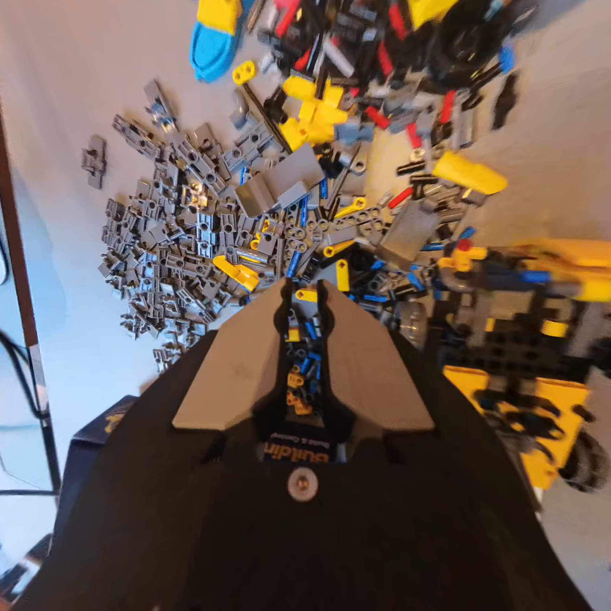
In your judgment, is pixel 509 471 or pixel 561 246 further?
pixel 561 246

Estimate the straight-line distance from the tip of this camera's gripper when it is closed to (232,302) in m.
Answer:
0.075

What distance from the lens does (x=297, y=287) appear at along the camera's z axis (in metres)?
0.199

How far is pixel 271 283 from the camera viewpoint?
0.198m

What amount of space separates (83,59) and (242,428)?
0.282 metres

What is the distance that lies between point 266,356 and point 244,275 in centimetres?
12.9

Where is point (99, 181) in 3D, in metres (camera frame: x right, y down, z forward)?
(-0.168, -0.100, 0.208)

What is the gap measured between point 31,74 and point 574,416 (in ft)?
1.436

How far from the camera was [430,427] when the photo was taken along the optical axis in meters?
0.064

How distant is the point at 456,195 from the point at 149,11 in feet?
0.757

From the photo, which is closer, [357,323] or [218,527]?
[218,527]

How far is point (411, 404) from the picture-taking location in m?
0.069

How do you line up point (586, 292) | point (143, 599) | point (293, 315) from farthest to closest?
point (293, 315) → point (586, 292) → point (143, 599)

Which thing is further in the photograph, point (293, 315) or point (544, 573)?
point (293, 315)

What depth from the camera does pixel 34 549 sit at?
1.287ft

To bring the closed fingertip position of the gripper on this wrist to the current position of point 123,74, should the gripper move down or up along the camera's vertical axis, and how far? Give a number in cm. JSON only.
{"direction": "up", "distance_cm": 15.0}

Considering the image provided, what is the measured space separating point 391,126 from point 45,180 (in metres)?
0.287

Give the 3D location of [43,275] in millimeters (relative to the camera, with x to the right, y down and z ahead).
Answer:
(-262, -30, 257)

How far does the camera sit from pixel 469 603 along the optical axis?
3.7 cm

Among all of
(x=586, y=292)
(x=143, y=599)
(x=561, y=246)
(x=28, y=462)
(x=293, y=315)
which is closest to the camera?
(x=143, y=599)

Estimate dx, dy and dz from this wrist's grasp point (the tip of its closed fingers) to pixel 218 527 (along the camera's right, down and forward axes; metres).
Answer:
(-0.015, 0.053, -0.108)

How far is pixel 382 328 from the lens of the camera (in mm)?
96

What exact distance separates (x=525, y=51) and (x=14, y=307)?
0.478 metres

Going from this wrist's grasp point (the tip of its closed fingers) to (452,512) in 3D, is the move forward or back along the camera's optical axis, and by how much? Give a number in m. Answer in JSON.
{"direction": "back", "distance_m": 0.106}

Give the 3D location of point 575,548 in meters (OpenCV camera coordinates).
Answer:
(0.223, 0.201, 0.212)

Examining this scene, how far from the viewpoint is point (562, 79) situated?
0.133 meters

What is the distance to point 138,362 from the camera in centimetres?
26.4
